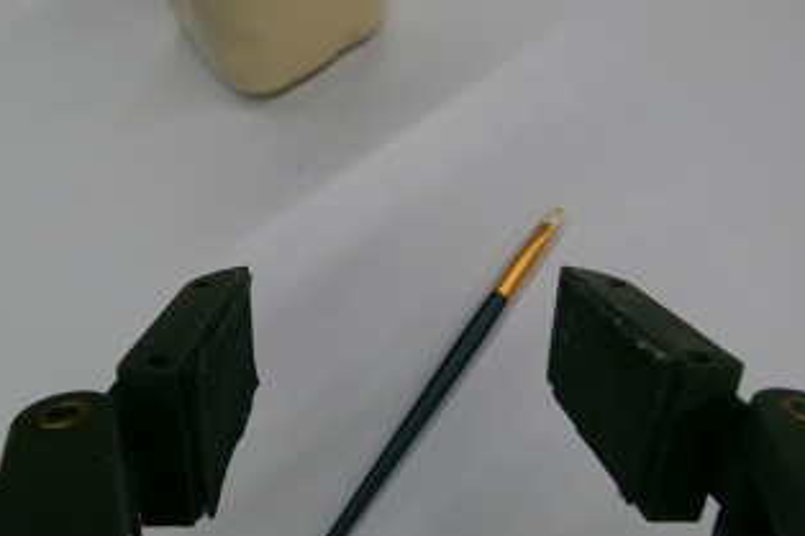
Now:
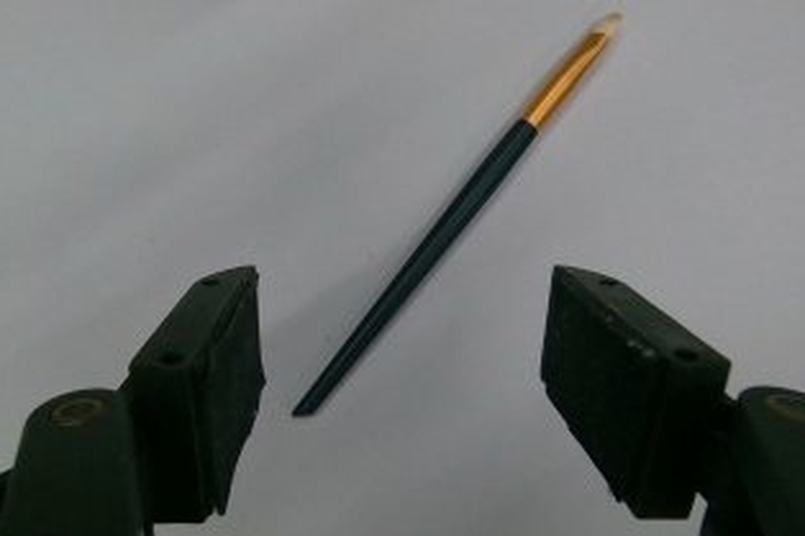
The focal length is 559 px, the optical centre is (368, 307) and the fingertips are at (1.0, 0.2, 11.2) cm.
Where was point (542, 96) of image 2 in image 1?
[508, 272]
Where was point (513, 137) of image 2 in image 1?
[488, 305]
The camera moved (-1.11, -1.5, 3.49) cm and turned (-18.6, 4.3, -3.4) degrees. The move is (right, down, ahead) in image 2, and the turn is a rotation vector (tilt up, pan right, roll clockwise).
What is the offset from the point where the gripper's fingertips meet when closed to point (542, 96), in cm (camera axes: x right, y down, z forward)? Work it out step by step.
Match in image 1: (508, 272)
Lens distortion: small
With the camera's turn undone = (508, 272) rotated by (18.6, -4.3, 3.4) degrees = (480, 89)
Shift in x = 480 - 542 = -62 px
Pixels from centre = 480 - 368 = 112 px
Depth = (focal length * move right - pixels from centre * move ahead) / shift = (559 * (-1.11) - 112 * 3.49) / (-62) = (-620.49 - 390.88) / (-62) = -1011.37 / (-62) = 16.3 cm
Right of the camera = (x - centre x) * depth / focal length = (542 - 368) * 16.3 / 559 = 5.1 cm
Down from the camera = (y - centre y) * depth / focal length = (96 - 307) * 16.3 / 559 = -6.2 cm
Offset = (right, down, depth) - fingertips = (5.1, -6.2, 16.3) - (1.0, 0.2, 11.2) = (4.1, -6.4, 5.1) cm
Between the fingers? no
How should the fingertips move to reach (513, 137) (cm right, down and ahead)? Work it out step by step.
Match in image 1: (488, 305)
Lens distortion: small
With the camera's turn undone = (488, 305) rotated by (18.6, -4.3, 3.4) degrees = (455, 124)
Shift in x = 455 - 513 = -58 px
Pixels from centre = 455 - 368 = 87 px
Depth = (focal length * move right - pixels from centre * move ahead) / shift = (559 * (-1.11) - 87 * 3.49) / (-58) = (-620.49 - 303.63) / (-58) = -924.12 / (-58) = 15.9 cm
Right of the camera = (x - centre x) * depth / focal length = (513 - 368) * 15.9 / 559 = 4.1 cm
Down from the camera = (y - centre y) * depth / focal length = (137 - 307) * 15.9 / 559 = -4.8 cm
Offset = (right, down, depth) - fingertips = (4.1, -4.8, 15.9) - (1.0, 0.2, 11.2) = (3.1, -5.0, 4.7) cm
Between the fingers? no
